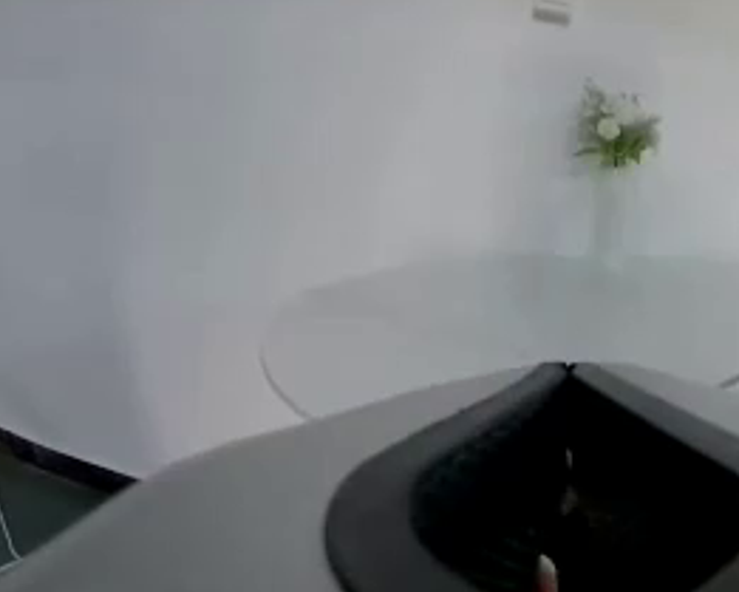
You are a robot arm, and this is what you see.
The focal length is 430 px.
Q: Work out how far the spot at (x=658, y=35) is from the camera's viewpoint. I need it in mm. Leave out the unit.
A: 656
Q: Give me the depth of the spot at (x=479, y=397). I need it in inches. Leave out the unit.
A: 3.9
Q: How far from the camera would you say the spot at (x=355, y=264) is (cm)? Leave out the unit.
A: 92.4
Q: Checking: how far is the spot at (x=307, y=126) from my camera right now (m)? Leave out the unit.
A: 0.860
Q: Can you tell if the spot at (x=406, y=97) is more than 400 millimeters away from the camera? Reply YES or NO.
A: YES
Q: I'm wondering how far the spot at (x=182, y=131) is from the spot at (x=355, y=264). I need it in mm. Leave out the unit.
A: 460
